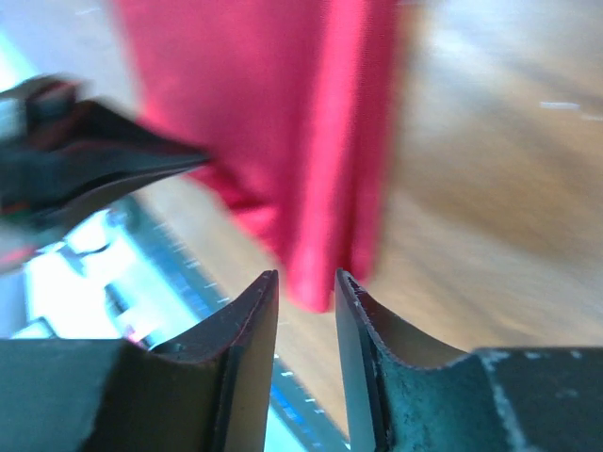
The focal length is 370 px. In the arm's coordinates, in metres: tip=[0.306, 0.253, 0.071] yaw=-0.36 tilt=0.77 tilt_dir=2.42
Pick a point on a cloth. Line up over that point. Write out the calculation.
Cloth: at (279, 85)
Where the gripper would land: (387, 215)
Gap right in the picture ≈ -0.071 m
Gap up in the picture ≈ 0.051 m
Picture right, in the arm's axes = (cos(yaw), sin(yaw)) = (cos(-0.36), sin(-0.36)) = (0.936, -0.352)
Picture up, in the arm's axes = (-sin(yaw), cos(yaw)) = (0.352, 0.936)
Move = gap right * picture right + gap up * picture up = -0.071 * (0.936, -0.352) + 0.051 * (0.352, 0.936) = (-0.049, 0.073) m
New position = tip + move = (0.306, 0.253) + (-0.049, 0.073) = (0.257, 0.326) m
Length of the move = sqrt((-0.049)^2 + 0.073^2) = 0.088 m
Already lined up (within 0.02 m)? 0.088 >= 0.02, so no
